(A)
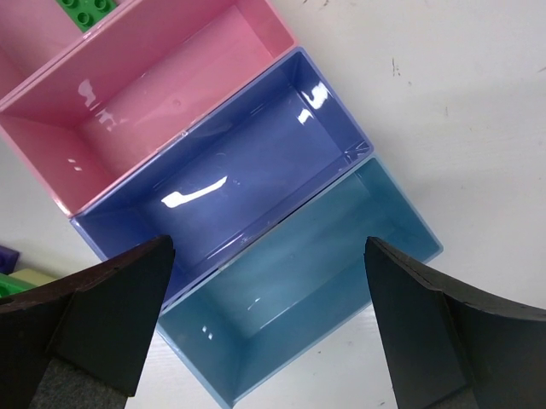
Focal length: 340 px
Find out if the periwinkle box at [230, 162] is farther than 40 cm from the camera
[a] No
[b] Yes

[a] No

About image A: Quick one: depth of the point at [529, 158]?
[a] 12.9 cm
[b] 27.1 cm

[b] 27.1 cm

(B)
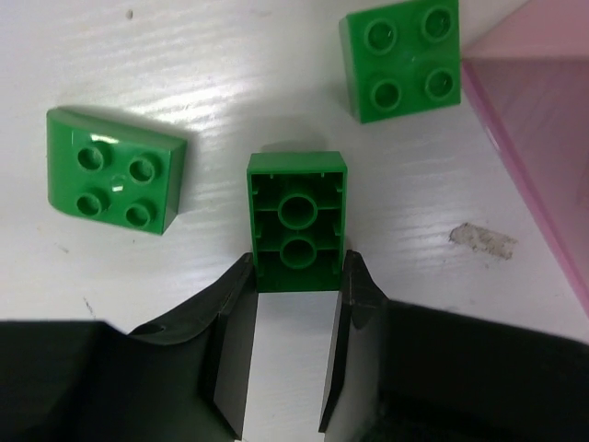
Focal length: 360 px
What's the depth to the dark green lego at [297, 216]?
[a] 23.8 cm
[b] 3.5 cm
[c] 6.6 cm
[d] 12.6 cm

[d] 12.6 cm

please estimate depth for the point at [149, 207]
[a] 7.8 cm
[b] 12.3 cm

[b] 12.3 cm

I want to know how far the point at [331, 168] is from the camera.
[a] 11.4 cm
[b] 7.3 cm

[a] 11.4 cm

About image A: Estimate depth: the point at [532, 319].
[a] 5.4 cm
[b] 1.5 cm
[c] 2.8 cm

[a] 5.4 cm

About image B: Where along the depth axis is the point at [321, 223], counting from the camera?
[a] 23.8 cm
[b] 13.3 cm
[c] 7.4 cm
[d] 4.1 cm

[b] 13.3 cm

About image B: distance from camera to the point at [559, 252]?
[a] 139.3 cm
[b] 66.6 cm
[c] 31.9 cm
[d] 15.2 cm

[d] 15.2 cm

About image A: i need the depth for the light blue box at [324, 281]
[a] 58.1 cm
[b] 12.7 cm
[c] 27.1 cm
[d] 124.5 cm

[c] 27.1 cm

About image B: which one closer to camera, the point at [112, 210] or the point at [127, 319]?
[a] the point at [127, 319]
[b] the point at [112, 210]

[b] the point at [112, 210]

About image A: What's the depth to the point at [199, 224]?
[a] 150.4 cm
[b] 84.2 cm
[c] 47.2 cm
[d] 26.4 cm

[d] 26.4 cm

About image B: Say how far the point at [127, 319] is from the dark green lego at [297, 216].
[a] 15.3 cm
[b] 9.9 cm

[b] 9.9 cm

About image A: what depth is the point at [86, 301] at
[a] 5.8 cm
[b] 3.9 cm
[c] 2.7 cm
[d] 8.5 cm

[d] 8.5 cm

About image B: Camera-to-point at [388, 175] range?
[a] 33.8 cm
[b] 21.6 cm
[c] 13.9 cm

[c] 13.9 cm

